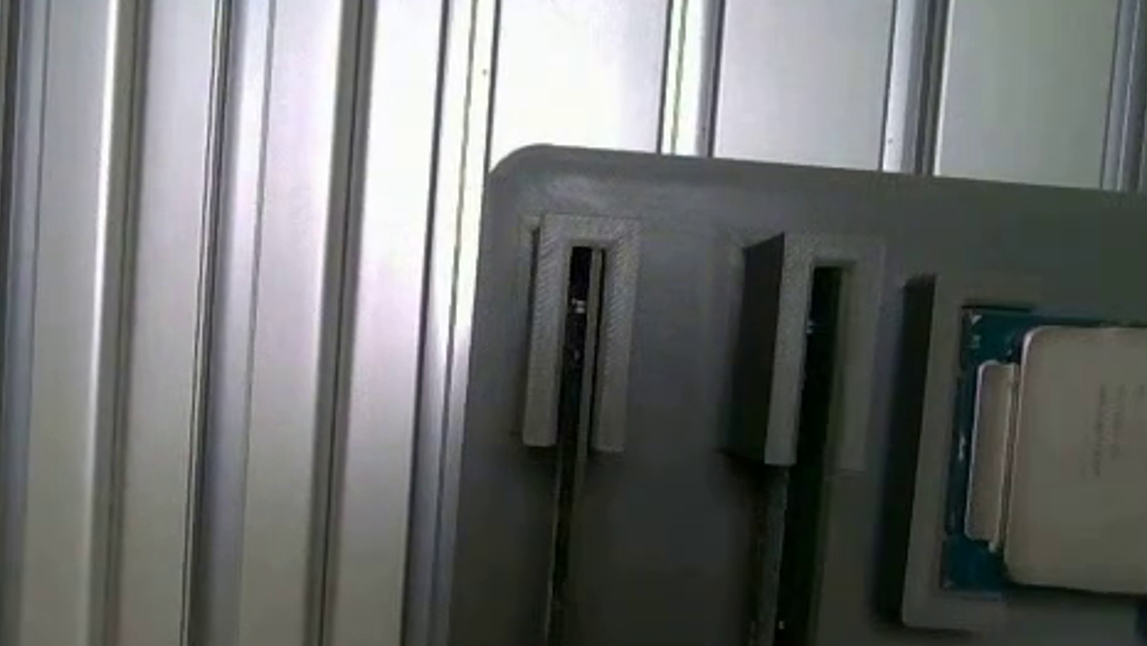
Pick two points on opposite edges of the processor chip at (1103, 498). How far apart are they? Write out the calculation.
Actual size ≈ 4.2 cm
Endpoints: (1099, 593), (1112, 327)
Apparent size = √((1112 − 1099)² + (593 − 327)²) = 266 px
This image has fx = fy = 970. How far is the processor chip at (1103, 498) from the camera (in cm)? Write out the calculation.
Distance = focal length × actual size ÷ apparent size = 970 × 4.2 ÷ 266 = 15.3 cm
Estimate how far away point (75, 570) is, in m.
0.18
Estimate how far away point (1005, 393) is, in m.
0.15
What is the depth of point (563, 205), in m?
0.17
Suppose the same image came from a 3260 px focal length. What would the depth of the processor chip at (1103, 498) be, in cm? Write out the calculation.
Distance = focal length × actual size ÷ apparent size = 3260 × 4.2 ÷ 266 = 51.5 cm
